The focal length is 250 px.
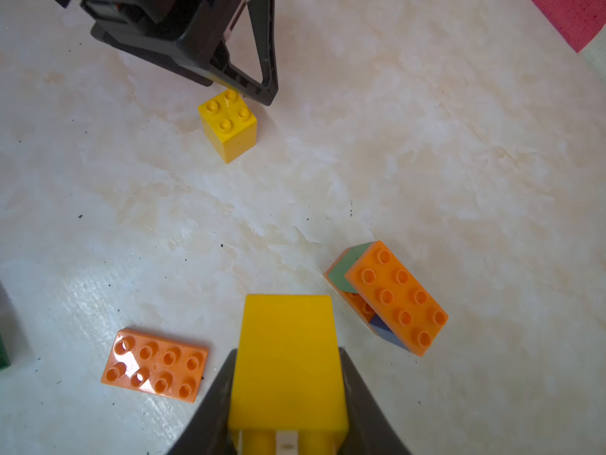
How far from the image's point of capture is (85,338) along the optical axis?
0.568 ft

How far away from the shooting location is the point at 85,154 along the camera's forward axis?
192 millimetres

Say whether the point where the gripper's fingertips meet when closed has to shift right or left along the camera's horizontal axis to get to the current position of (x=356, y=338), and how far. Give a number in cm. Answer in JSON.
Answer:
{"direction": "right", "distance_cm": 5.1}

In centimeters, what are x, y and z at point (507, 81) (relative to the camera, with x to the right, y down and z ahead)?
(23.7, -15.9, 31.1)

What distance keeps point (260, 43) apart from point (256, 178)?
0.094 metres

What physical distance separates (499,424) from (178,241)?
0.999ft

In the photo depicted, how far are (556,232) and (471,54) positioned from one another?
0.205 m

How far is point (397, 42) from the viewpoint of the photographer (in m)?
0.285

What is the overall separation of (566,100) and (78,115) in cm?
52.3

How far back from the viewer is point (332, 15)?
272 millimetres

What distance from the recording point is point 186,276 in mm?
196

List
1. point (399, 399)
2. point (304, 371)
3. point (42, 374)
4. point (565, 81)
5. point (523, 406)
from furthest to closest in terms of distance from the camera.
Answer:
point (565, 81), point (523, 406), point (399, 399), point (42, 374), point (304, 371)

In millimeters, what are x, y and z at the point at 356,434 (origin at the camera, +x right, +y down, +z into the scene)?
(13, 48, 67)

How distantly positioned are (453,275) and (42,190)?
0.354 m

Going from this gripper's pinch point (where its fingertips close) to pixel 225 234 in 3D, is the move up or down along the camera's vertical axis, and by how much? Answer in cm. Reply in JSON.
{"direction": "up", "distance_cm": 4.3}

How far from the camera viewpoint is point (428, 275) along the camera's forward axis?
0.800 feet

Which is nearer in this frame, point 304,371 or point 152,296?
point 304,371

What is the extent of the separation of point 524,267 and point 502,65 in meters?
0.221

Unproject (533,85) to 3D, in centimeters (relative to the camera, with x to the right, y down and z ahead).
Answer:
(27.2, -15.8, 31.9)

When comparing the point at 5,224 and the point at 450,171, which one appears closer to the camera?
the point at 5,224

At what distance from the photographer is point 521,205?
0.282 meters

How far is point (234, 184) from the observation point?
21.6 centimetres

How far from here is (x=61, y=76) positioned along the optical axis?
0.649ft

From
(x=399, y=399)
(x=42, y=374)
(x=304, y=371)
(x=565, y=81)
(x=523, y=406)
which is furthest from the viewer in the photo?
(x=565, y=81)

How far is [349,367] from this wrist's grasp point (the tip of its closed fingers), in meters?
0.024

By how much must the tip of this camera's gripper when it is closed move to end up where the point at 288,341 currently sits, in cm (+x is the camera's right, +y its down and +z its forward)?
(0.2, -1.5, -1.7)

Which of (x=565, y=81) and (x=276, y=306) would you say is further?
(x=565, y=81)
